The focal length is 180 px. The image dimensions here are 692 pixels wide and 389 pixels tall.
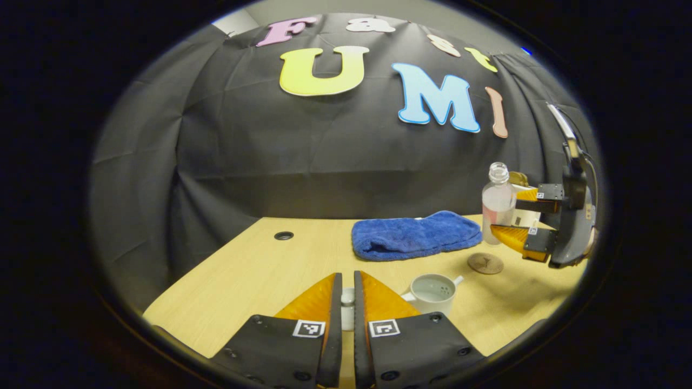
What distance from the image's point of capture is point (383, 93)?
0.51m

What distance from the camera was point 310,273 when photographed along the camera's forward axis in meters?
0.31

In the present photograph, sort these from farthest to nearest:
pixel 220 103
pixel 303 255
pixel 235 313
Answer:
pixel 220 103 > pixel 303 255 > pixel 235 313

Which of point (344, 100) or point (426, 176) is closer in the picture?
point (344, 100)

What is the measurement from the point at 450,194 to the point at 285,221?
0.66 m

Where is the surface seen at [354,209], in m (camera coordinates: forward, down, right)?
(0.620, 0.041, 0.030)

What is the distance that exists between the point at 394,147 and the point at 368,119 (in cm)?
14.3

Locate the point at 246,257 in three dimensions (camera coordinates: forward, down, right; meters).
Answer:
(0.339, 0.155, -0.235)

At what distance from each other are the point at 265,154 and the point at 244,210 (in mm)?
266

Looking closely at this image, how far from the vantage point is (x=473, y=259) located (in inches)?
11.98

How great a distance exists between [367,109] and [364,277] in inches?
22.98

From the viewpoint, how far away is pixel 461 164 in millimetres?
576

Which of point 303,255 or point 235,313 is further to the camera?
point 303,255

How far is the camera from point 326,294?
10.1 centimetres

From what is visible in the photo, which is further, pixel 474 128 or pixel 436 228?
pixel 474 128

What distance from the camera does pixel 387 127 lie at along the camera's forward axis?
21.17 inches

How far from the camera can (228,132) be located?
477mm

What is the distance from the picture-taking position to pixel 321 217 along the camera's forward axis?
0.63m

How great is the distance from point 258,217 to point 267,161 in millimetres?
257

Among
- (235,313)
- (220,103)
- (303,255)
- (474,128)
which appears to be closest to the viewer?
(235,313)

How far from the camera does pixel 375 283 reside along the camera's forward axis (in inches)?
4.55

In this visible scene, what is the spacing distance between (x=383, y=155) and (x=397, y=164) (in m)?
0.06

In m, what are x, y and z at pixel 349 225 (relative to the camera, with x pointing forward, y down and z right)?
(0.575, 0.098, 0.012)
